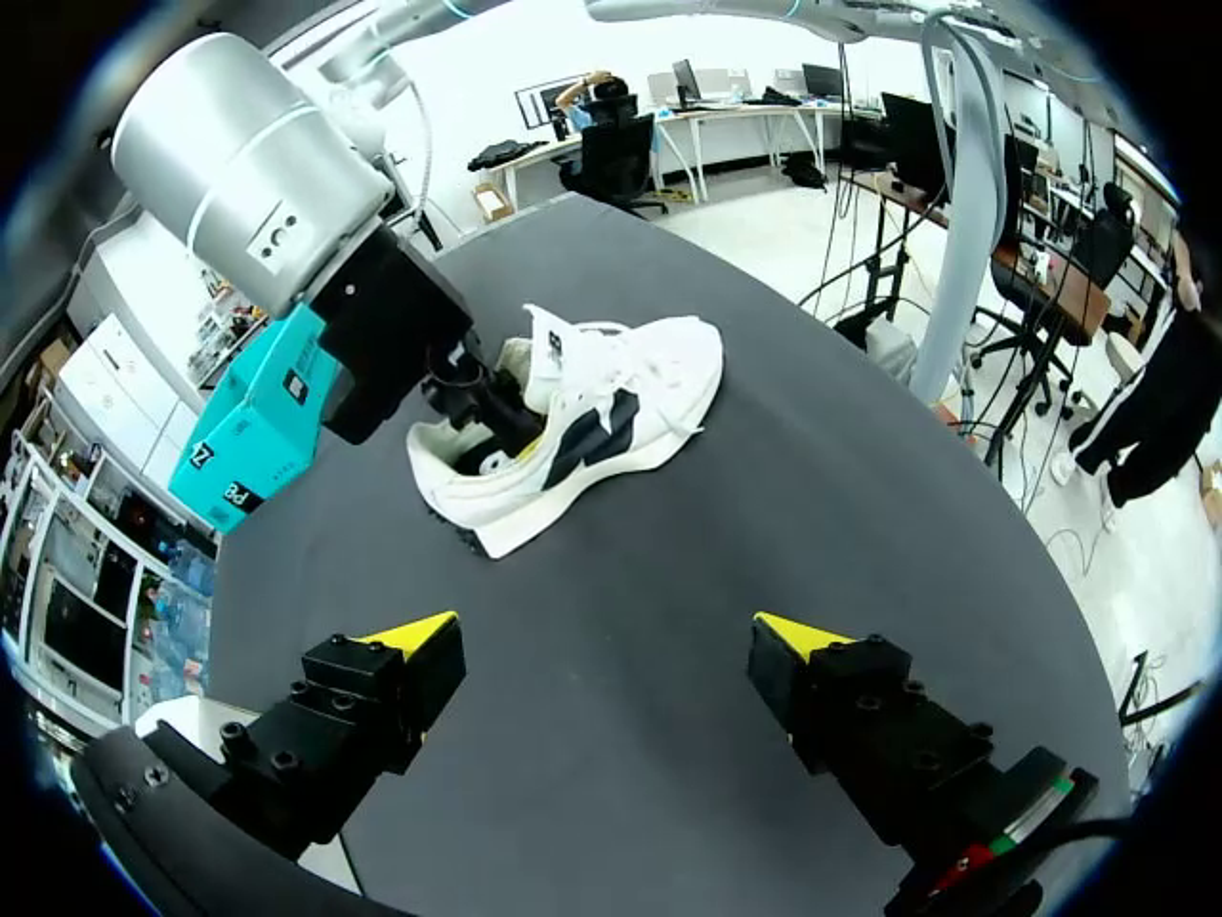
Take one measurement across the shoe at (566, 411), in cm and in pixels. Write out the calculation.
Actual span ≈ 14.1 cm
Endpoints: (502, 351), (630, 471)
Span in the image = √((630 − 502)² + (471 − 351)²) = 175 px
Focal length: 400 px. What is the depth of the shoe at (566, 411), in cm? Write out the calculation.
Depth = focal length × actual span / span in the image = 400 × 14.1 / 175 = 32.2 cm
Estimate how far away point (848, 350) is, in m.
0.36
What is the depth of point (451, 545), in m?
0.34
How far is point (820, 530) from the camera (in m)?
0.27
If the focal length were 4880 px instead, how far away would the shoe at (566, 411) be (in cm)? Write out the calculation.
Depth = focal length × actual span / span in the image = 4880 × 14.1 / 175 = 393.2 cm
